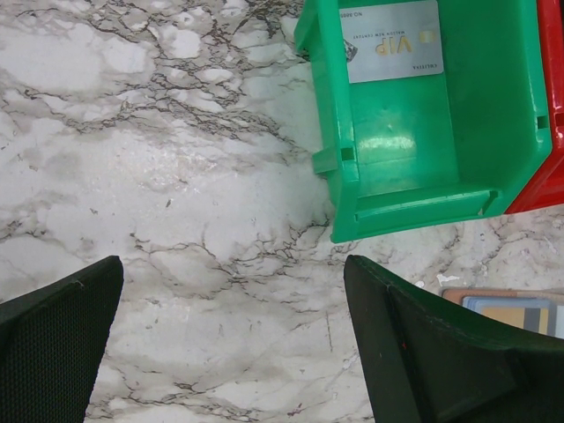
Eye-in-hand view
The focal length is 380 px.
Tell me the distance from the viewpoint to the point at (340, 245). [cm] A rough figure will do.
Roughly 29 centimeters.
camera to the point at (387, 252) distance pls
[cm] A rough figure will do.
Roughly 30 centimeters.
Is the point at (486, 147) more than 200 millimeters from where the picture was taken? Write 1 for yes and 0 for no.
1
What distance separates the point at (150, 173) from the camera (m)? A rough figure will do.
Roughly 0.28 meters.
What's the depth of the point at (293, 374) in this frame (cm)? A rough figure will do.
Roughly 30 centimeters.
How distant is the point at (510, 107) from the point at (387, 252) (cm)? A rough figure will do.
Roughly 12 centimeters.
